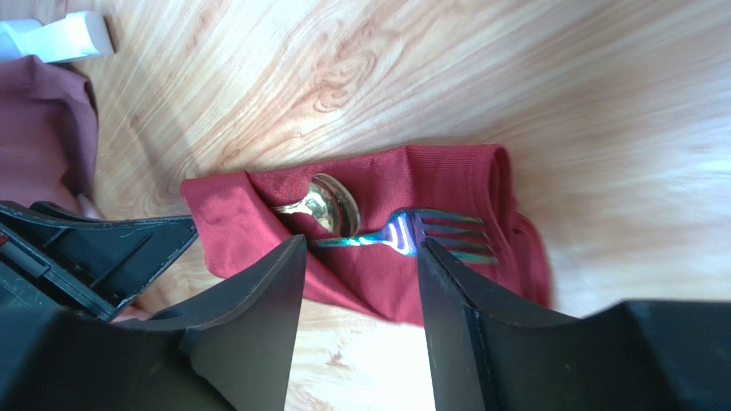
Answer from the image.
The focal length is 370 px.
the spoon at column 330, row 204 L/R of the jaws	left
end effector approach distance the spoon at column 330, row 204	3.1 cm
